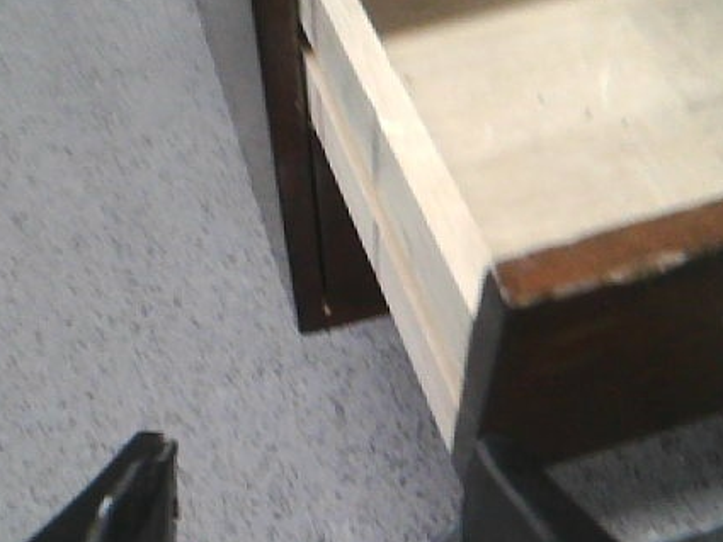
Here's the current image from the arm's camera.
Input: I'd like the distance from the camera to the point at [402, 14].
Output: About 28 cm.
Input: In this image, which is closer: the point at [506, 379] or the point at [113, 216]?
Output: The point at [506, 379].
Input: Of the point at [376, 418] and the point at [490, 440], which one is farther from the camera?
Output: Probably the point at [376, 418].
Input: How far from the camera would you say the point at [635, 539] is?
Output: Somewhere near 30 cm.
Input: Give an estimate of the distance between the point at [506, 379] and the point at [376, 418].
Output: I'd say 18 cm.
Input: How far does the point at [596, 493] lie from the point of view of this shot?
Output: Estimated at 31 cm.
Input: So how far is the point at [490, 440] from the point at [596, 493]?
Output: approx 22 cm
